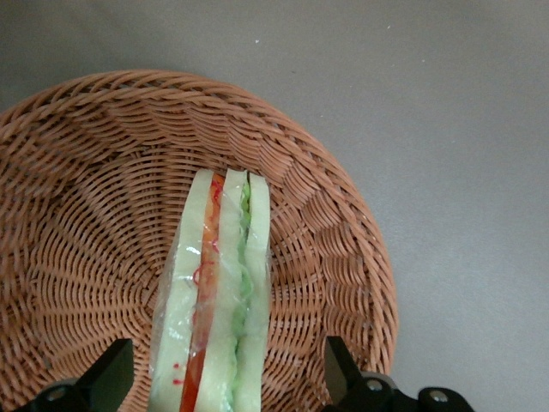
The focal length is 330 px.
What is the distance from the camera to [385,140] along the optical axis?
0.767ft

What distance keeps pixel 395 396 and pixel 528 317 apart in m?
0.21

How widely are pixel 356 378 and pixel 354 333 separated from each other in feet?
0.34

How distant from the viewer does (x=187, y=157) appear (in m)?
0.22

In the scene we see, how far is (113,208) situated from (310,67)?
16.7 centimetres

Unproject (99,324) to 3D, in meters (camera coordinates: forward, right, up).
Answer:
(0.235, -0.126, -0.081)

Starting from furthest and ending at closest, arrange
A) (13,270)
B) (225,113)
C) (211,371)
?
(13,270) > (225,113) > (211,371)

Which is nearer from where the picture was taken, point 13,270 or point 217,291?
point 217,291

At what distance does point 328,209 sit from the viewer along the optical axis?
0.20 metres

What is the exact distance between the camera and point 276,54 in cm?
23.0

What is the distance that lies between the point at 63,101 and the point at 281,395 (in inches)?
9.26

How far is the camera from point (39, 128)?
0.633 ft

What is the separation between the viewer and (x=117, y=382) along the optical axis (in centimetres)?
12.7

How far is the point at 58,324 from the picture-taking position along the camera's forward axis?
0.767 feet

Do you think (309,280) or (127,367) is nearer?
(127,367)

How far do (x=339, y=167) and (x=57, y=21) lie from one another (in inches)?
8.69

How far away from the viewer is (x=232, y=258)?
0.16 meters

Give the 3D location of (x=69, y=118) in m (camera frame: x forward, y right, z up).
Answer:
(0.193, -0.121, 0.054)

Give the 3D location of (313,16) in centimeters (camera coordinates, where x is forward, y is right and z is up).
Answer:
(22.7, 2.5, 13.2)

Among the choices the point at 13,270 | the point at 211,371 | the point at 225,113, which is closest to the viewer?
the point at 211,371

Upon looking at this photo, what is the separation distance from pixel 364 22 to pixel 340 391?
0.736 ft

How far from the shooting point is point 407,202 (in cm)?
23.8
